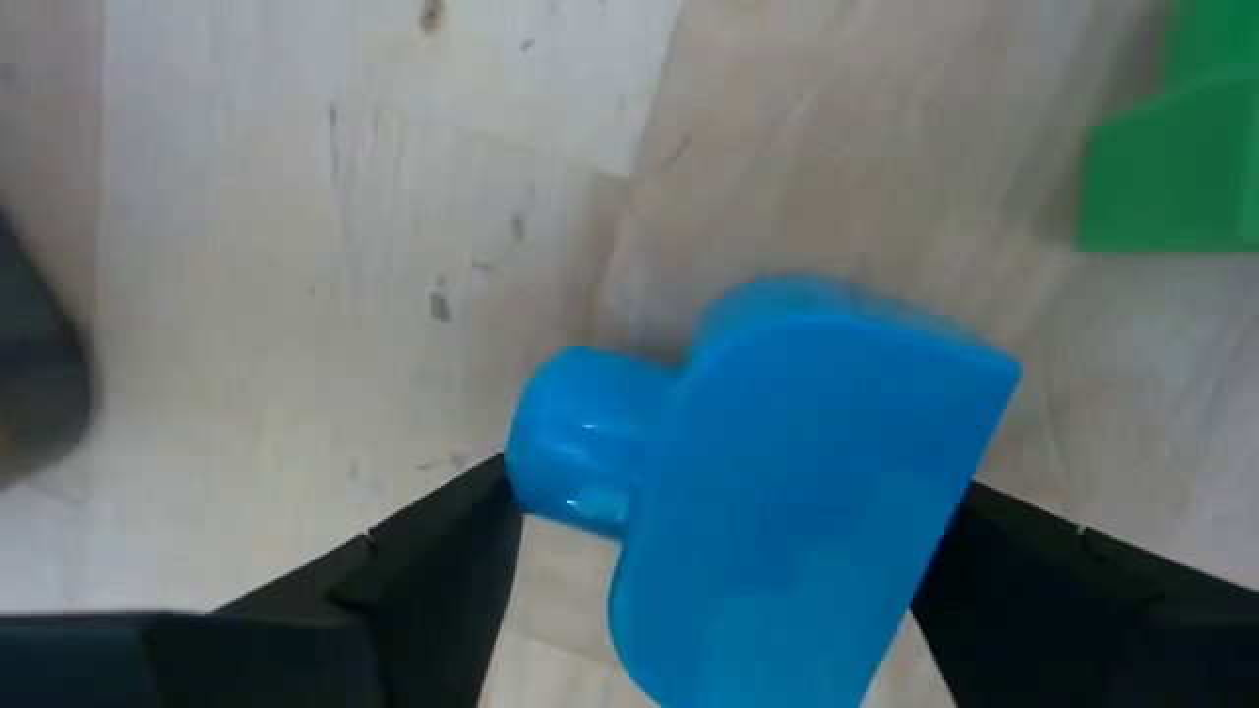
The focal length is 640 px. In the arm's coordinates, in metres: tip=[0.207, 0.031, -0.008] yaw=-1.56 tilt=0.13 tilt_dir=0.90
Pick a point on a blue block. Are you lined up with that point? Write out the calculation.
Blue block: at (787, 500)
Spot straight below the gripper: (693, 471)
Gap right in the picture ≈ 0.012 m
Gap up in the picture ≈ 0.011 m, after correcting for the viewing angle (in raw pixels, the point is below the landing spot)
Picture right, in the arm's axes = (cos(yaw), sin(yaw)) = (cos(-1.56), sin(-1.56)) = (0.011, -1.000)
Picture up, in the arm's axes = (-sin(yaw), cos(yaw)) = (1.000, 0.011)
Move = gap right · picture right + gap up · picture up = 0.012 · (0.011, -1.000) + 0.011 · (1.000, 0.011) = (0.011, -0.012) m
Target = tip + move = (0.207, 0.031) + (0.011, -0.012) = (0.218, 0.019) m
Distance to move = √(0.011² + (-0.012)²) = 0.016 m
Lined up (within 0.02 m)? 0.016 < 0.02, so yes
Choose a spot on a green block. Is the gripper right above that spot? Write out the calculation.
Green block: at (1171, 166)
Spot straight below the gripper: (693, 471)
Gap right in the picture ≈ 0.057 m
Gap up in the picture ≈ 0.049 m
Picture right, in the arm's axes = (cos(yaw), sin(yaw)) = (cos(-1.56), sin(-1.56)) = (0.011, -1.000)
Picture up, in the arm's axes = (-sin(yaw), cos(yaw)) = (1.000, 0.011)
Move = gap right · picture right + gap up · picture up = 0.057 · (0.011, -1.000) + 0.049 · (1.000, 0.011) = (0.050, -0.056) m
Target = tip + move = (0.207, 0.031) + (0.050, -0.056) = (0.257, -0.025) m
Distance to move = √(0.050² + (-0.056)²) = 0.075 m
Lined up (within 0.02 m)? 0.075 ≥ 0.02, so no
